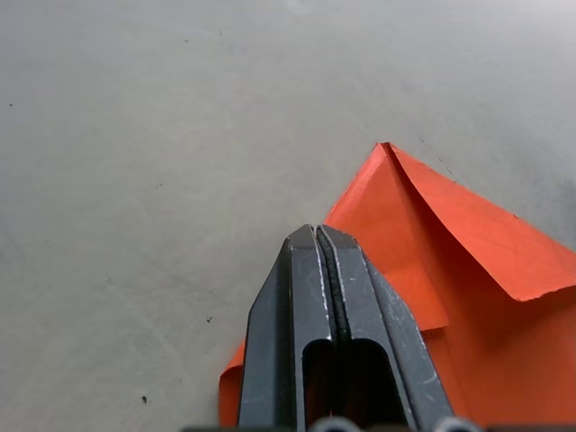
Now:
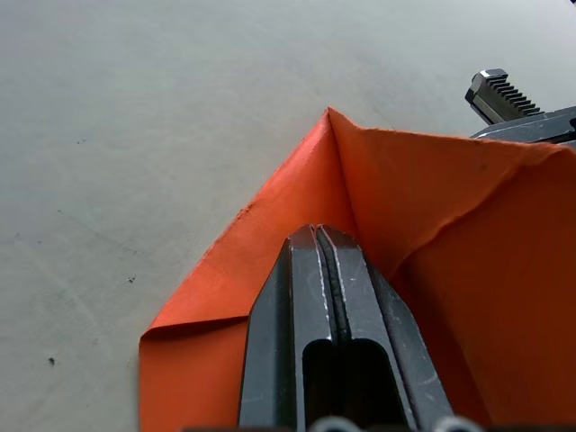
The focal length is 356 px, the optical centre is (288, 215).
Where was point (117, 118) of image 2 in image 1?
[189, 162]
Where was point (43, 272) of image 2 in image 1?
[133, 313]
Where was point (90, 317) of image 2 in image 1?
[175, 356]
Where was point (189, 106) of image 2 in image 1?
[251, 147]
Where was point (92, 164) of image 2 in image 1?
[169, 207]
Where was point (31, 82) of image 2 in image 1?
[114, 131]
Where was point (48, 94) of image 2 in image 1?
[128, 142]
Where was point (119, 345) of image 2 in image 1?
[201, 383]
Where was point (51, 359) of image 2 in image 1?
[144, 397]
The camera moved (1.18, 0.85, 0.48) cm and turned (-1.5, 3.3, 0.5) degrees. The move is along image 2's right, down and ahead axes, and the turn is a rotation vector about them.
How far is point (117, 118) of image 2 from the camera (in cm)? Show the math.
Match in image 1: (189, 162)
Lens distortion: small
With the camera's turn undone = (189, 162) rotated by (1.5, -3.3, -0.5) degrees = (166, 152)
Parallax in x = 166 - 117 = 49 px
Pixels from centre = 166 - 288 = -122 px
Depth = (focal length * move right - pixels from centre * move ahead) / parallax = (356 * 1.18 - (-122) * 0.48) / 49 = (420.08 - (-58.56)) / 49 = 478.64 / 49 = 9.8 cm
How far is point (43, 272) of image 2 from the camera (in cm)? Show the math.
Match in image 1: (133, 313)
Lens distortion: small
With the camera's turn undone = (133, 313) rotated by (1.5, -3.3, -0.5) degrees = (110, 307)
Parallax in x = 110 - 43 = 67 px
Pixels from centre = 110 - 288 = -178 px
Depth = (focal length * move right - pixels from centre * move ahead) / parallax = (356 * 1.18 - (-178) * 0.48) / 67 = (420.08 - (-85.44)) / 67 = 505.52 / 67 = 7.5 cm
